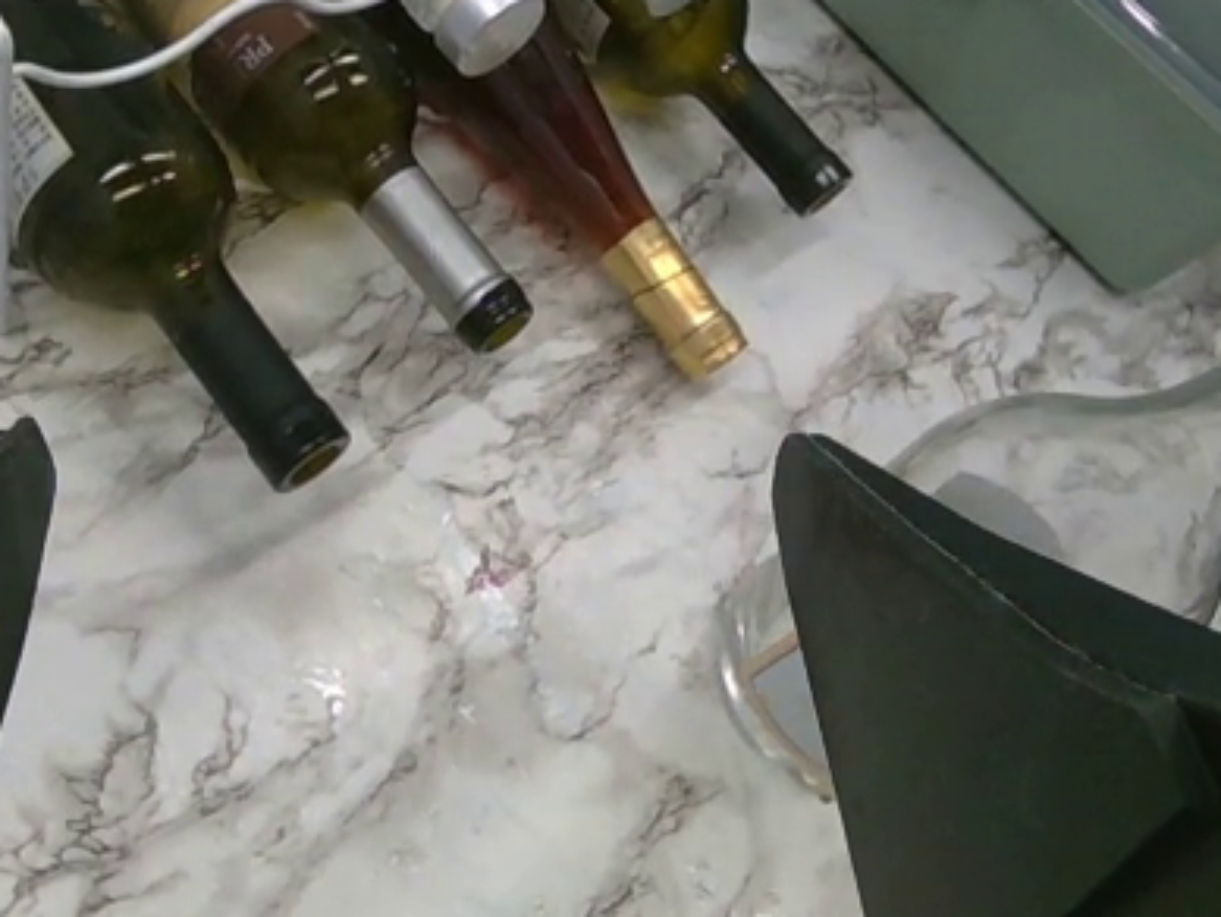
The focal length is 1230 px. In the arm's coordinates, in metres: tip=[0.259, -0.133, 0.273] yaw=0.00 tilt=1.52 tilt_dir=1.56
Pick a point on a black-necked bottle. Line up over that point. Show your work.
Black-necked bottle: pixel (123, 183)
Where the gripper would land: (185, 897)
Offset right in the image: about -0.053 m
Offset up in the image: about 0.188 m
Image right, in the arm's axes = (cos(yaw), sin(yaw)) = (cos(0.00), sin(0.00)) = (1.000, 0.000)
Image up, in the arm's axes = (-sin(yaw), cos(yaw)) = (0.000, 1.000)
Move = offset right * image right + offset up * image up = -0.053 * (1.000, 0.000) + 0.188 * (0.000, 1.000) = (-0.053, 0.188) m
Goal = tip + move = (0.259, -0.133) + (-0.053, 0.188) = (0.206, 0.055) m
Length of the move = sqrt((-0.053)^2 + 0.188^2) = 0.195 m
Lined up already (within 0.02 m)? 0.195 >= 0.02, so no
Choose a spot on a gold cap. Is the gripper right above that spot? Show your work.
Gold cap: pixel (654, 268)
Where the gripper would land: (185, 897)
Offset right in the image: about 0.148 m
Offset up in the image: about 0.229 m
Image right, in the arm's axes = (cos(yaw), sin(yaw)) = (cos(0.00), sin(0.00)) = (1.000, 0.000)
Image up, in the arm's axes = (-sin(yaw), cos(yaw)) = (0.000, 1.000)
Move = offset right * image right + offset up * image up = 0.148 * (1.000, 0.000) + 0.229 * (0.000, 1.000) = (0.148, 0.229) m
Goal = tip + move = (0.259, -0.133) + (0.148, 0.229) = (0.407, 0.096) m
Length of the move = sqrt(0.148^2 + 0.229^2) = 0.273 m
Lined up (within 0.02 m)? 0.273 >= 0.02, so no
